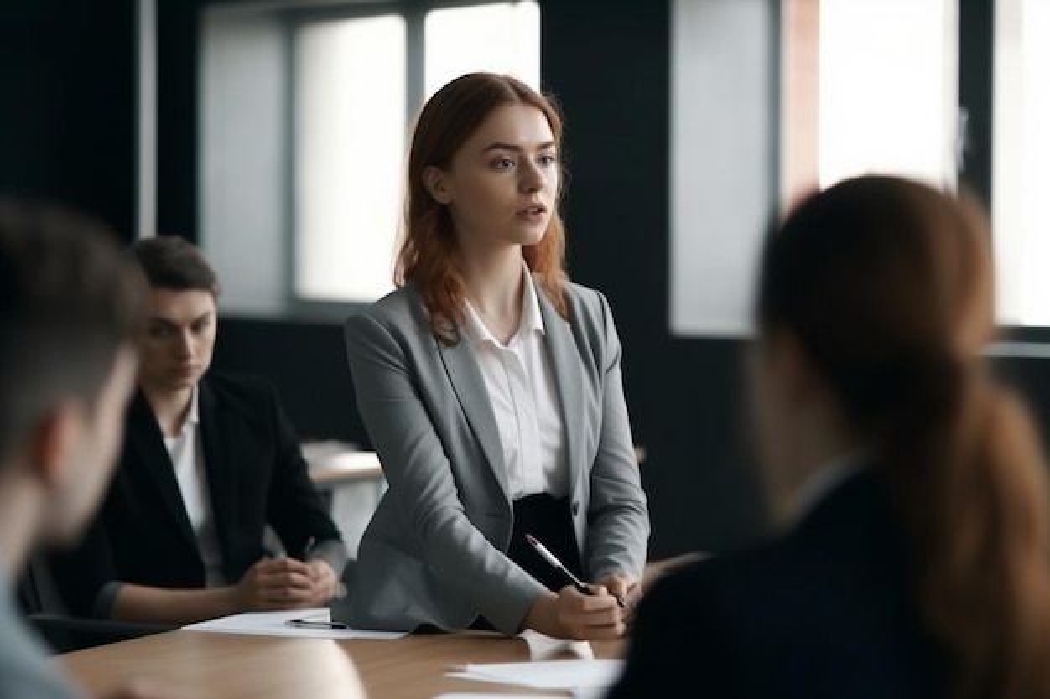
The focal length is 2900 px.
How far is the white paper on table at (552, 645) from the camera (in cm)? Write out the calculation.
Edge pixels: (520, 637), (593, 652)
True span ≈ 10.3 cm
Span in the image = √((593 - 520)² + (652 - 637)²) = 75 px
Depth = focal length · true span / span in the image = 2900 · 10.3 / 75 = 398.3 cm
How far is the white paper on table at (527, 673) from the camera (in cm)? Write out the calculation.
Edge pixels: (452, 674), (619, 674)
True span ≈ 21.1 cm
Span in the image = 619 - 452 = 167 px
Depth = focal length · true span / span in the image = 2900 · 21.1 / 167 = 366.4 cm
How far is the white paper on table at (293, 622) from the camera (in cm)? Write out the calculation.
Edge pixels: (186, 626), (407, 635)
True span ≈ 32.6 cm
Span in the image = √((407 - 186)² + (635 - 626)²) = 221 px
Depth = focal length · true span / span in the image = 2900 · 32.6 / 221 = 427.8 cm
